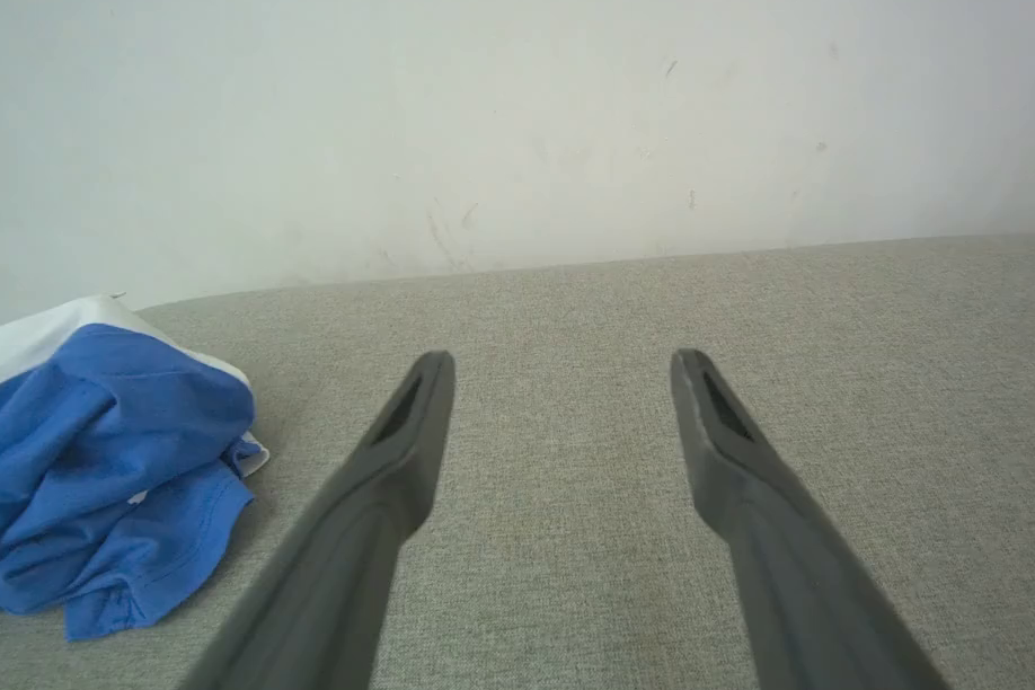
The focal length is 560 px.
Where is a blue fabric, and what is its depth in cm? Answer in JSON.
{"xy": [2, 521], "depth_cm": 21.2}
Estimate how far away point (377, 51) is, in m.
0.471
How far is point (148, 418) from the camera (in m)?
0.227
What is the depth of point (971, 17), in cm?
49.0
